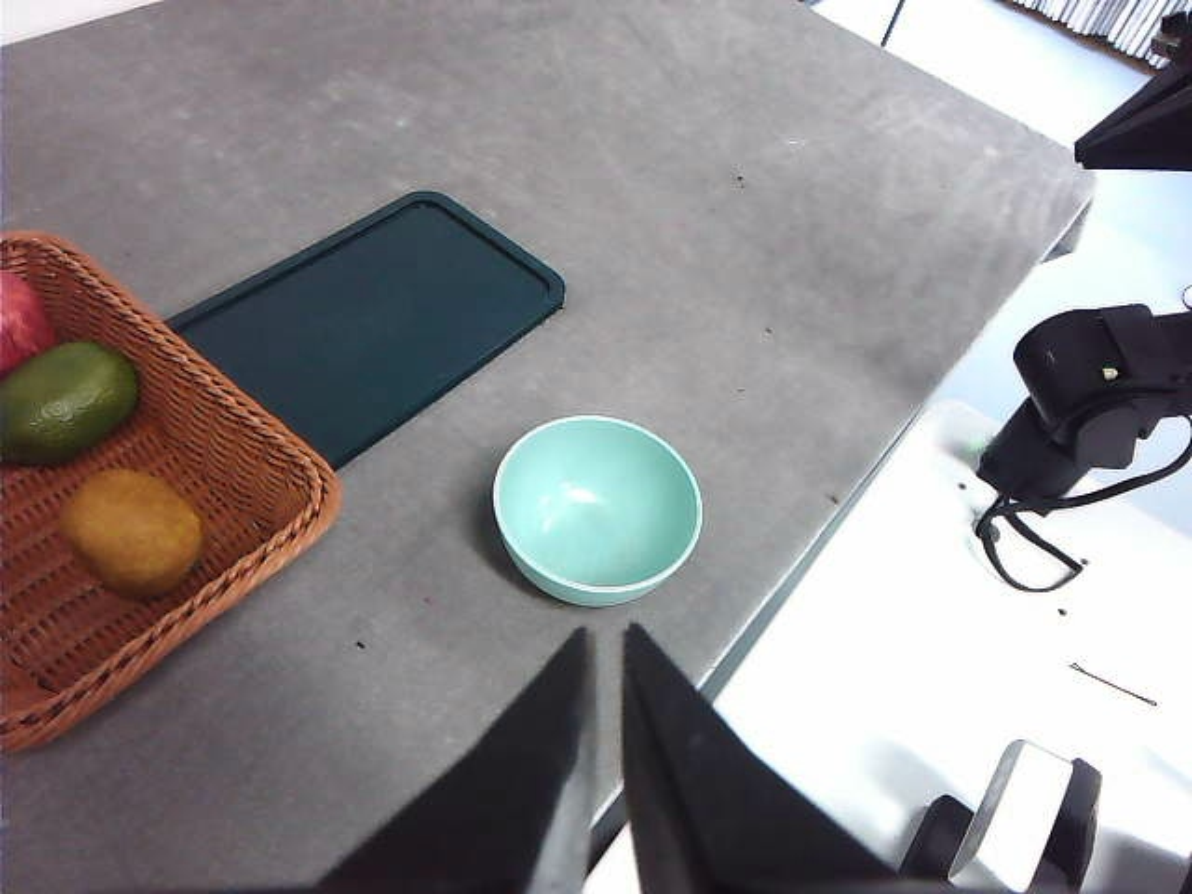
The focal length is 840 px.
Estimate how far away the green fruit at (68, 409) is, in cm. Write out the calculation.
True span ≈ 6.5 cm
Edges: (68, 343), (68, 460)
Span in the image = 460 − 343 = 117 px
Depth = focal length × true span / span in the image = 840 × 6.5 / 117 = 46.7 cm
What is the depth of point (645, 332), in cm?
65.0
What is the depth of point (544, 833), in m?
0.079
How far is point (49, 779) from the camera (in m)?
0.395
